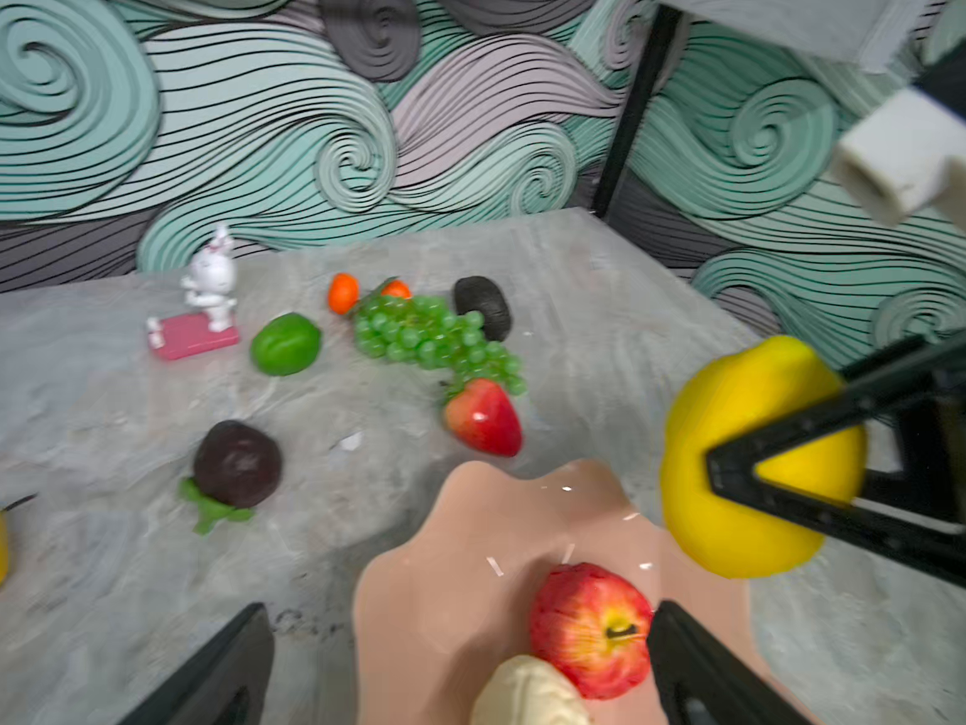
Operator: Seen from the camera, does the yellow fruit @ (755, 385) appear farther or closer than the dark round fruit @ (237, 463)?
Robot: Closer
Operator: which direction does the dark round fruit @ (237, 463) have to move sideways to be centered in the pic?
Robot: Right
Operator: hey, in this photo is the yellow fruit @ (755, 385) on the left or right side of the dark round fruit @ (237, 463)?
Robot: Right
